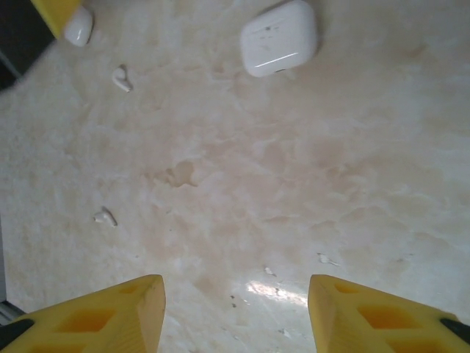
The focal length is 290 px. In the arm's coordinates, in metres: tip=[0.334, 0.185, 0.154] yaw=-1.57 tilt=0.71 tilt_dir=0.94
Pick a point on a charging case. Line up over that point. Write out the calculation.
Charging case: at (277, 40)
Where the gripper would land: (347, 218)
Gap right in the picture ≈ -0.044 m
Gap up in the picture ≈ 0.129 m
Picture right, in the arm's axes = (cos(yaw), sin(yaw)) = (cos(-1.57), sin(-1.57)) = (0.001, -1.000)
Picture up, in the arm's axes = (-sin(yaw), cos(yaw)) = (1.000, 0.001)
Move = gap right × picture right + gap up × picture up = -0.044 × (0.001, -1.000) + 0.129 × (1.000, 0.001) = (0.129, 0.044) m
Target = tip + move = (0.334, 0.185) + (0.129, 0.044) = (0.463, 0.229) m
Distance to move = √(0.129² + 0.044²) = 0.136 m
Lined up before the move (within 0.02 m)? 0.136 ≥ 0.02, so no
